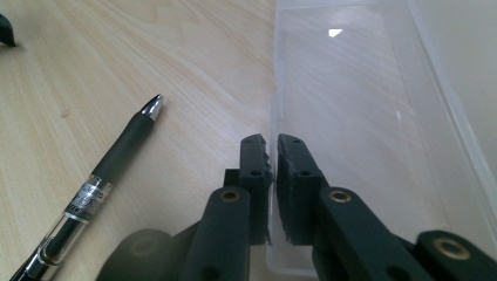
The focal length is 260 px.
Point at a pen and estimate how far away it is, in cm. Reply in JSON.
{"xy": [39, 267], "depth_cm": 10.5}
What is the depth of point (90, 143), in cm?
14.3
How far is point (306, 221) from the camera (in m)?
0.076
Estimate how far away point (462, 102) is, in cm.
12.6
